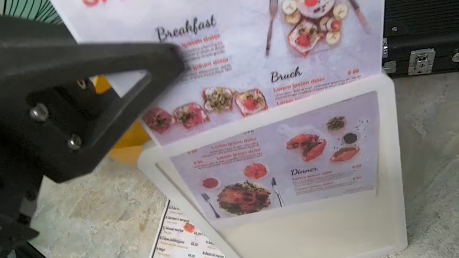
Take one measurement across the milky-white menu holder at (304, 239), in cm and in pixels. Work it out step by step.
Physical span ~ 16.2 cm
Opposite edges: (191, 221), (400, 159)
Span in pixels = sqrt((400 - 191)**2 + (221 - 159)**2) = 218 px
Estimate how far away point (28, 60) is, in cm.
12.4
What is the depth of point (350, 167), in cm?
22.2
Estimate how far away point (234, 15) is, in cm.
14.2
